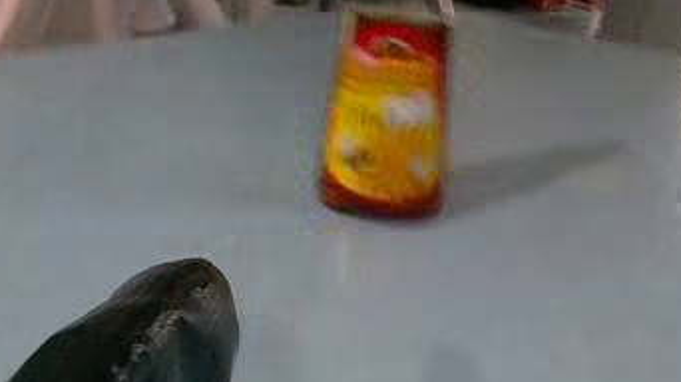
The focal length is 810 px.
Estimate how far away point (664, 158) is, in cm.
50.0
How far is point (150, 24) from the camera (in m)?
0.975
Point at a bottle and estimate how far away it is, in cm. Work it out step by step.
Position in the image: (385, 158)
Edge pixels: (347, 9), (450, 16)
Span in pixels = sqrt((450 - 347)^2 + (16 - 9)^2) = 103 px
Physical span: about 4.3 cm
Distance from the camera = focal length * physical span / span in pixels = 810 * 4.3 / 103 = 33.8 cm
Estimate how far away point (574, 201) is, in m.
0.407
